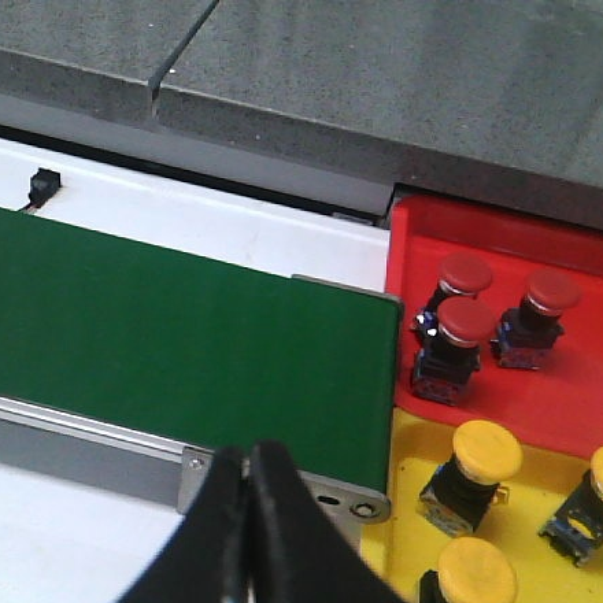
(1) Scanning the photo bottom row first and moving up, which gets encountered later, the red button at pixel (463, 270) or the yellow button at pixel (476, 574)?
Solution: the red button
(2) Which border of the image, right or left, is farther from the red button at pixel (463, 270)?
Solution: left
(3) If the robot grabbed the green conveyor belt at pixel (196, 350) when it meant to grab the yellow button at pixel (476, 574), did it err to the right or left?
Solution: left
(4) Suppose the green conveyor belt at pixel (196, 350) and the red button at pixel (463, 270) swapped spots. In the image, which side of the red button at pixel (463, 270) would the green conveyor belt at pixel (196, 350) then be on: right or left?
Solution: right
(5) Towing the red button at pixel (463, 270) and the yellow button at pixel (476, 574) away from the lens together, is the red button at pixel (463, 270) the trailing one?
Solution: no
